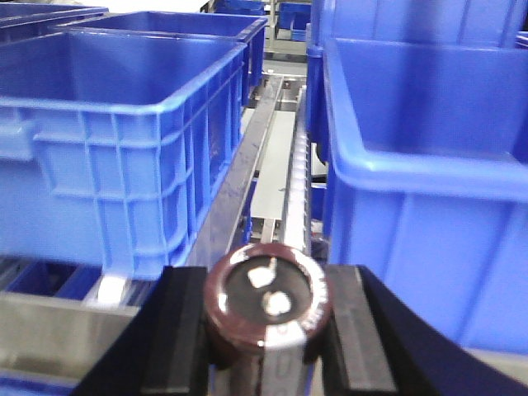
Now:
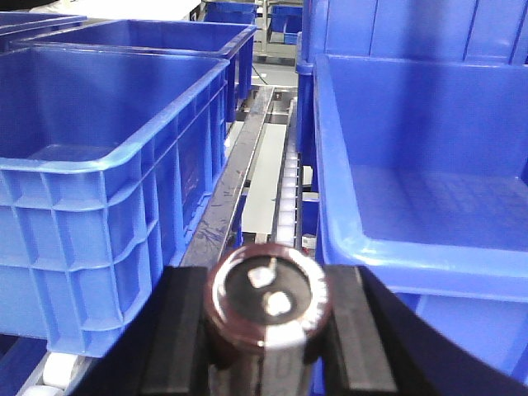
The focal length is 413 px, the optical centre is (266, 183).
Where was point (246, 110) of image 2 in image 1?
[257, 97]
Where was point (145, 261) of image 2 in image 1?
[183, 201]
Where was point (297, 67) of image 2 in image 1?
[308, 50]
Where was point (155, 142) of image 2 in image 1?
[193, 100]
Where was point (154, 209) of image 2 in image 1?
[191, 158]
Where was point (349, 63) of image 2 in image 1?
[355, 46]
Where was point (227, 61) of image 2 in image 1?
[244, 44]
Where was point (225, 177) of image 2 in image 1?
[242, 149]
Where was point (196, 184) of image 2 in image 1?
[218, 152]
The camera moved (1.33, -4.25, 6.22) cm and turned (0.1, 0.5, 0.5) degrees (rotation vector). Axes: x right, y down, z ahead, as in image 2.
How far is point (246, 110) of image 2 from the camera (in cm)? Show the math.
In image 1: (257, 97)
Lens distortion: small
Without the rotation = (257, 97) rotated by (-0.1, -0.5, -0.5) degrees = (253, 98)
Disparity in y = 98 - 110 = -12 px
Pixels from centre = 98 - 183 = -85 px
Depth = (focal length * move down - pixels from centre * move ahead) / disparity = (413 * (-4.25) - (-85) * 6.22) / (-12) = (-1755.25 - (-528.7)) / (-12) = -1226.55 / (-12) = 102.2 cm
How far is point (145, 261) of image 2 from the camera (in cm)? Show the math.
In image 1: (183, 201)
Lens distortion: small
Without the rotation = (183, 201) rotated by (-0.1, -0.5, -0.5) degrees = (179, 202)
Disparity in y = 202 - 261 = -59 px
Pixels from centre = 202 - 183 = 19 px
Depth = (focal length * move down - pixels from centre * move ahead) / disparity = (413 * (-4.25) - 19 * 6.22) / (-59) = (-1755.25 - 118.18) / (-59) = -1873.43 / (-59) = 31.8 cm
